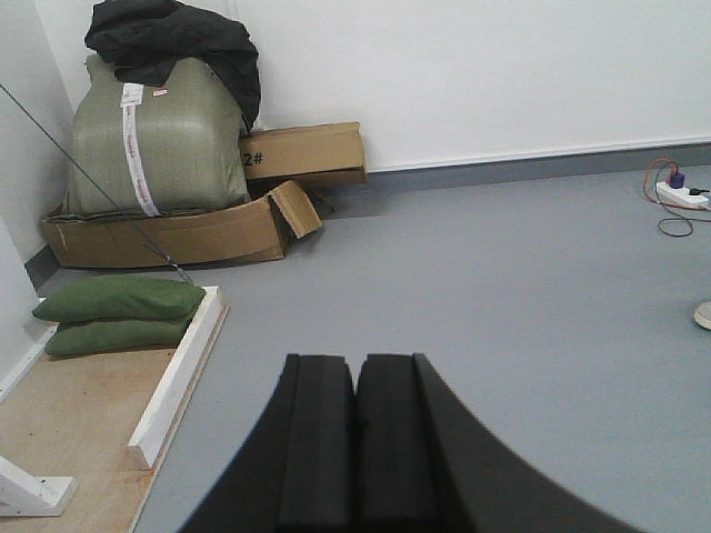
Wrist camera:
Prompt: How long does the green sack located at <122, 294> measure from end to end? Reply in plain English.
Response: Roughly 0.46 m at its longest.

Prompt: Depth estimate for the green sack located at <122, 294>, please. Reply in plain English.
Response: It's about 1.60 m away.

